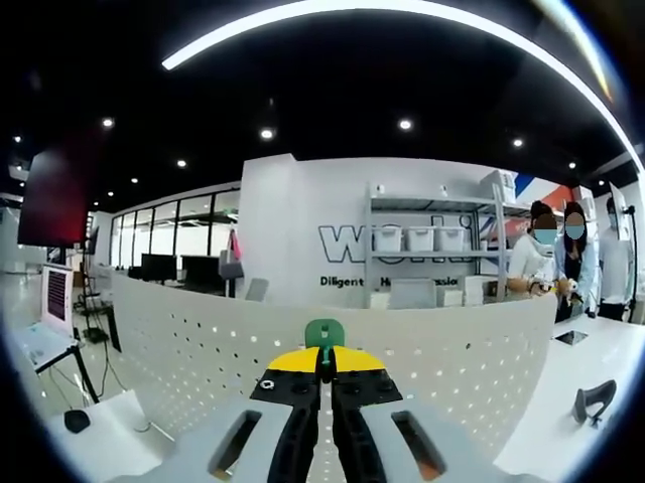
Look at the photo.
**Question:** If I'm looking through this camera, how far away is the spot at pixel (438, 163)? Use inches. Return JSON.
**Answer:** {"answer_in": 97.0}

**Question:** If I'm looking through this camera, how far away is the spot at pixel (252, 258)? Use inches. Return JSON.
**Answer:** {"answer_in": 100.3}

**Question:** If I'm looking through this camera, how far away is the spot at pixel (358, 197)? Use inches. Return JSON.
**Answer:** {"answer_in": 102.6}

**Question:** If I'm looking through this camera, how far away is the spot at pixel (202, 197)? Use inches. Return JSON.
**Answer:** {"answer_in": 142.6}

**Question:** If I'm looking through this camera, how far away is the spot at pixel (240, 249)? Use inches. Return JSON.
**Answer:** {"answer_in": 101.6}

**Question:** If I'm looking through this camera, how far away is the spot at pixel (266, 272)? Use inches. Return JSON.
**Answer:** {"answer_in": 98.8}

